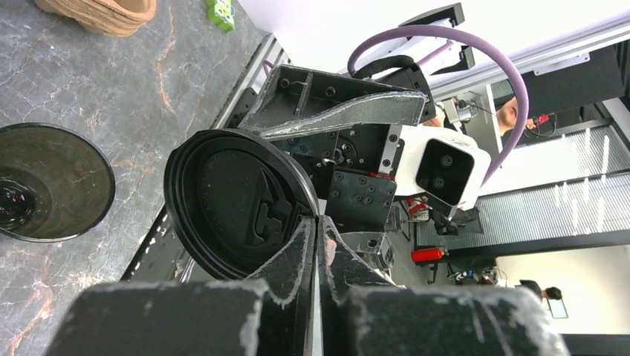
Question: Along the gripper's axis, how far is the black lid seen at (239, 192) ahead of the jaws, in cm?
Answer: 1.6 centimetres.

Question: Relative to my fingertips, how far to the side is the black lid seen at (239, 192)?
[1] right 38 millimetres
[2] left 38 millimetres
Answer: [2]

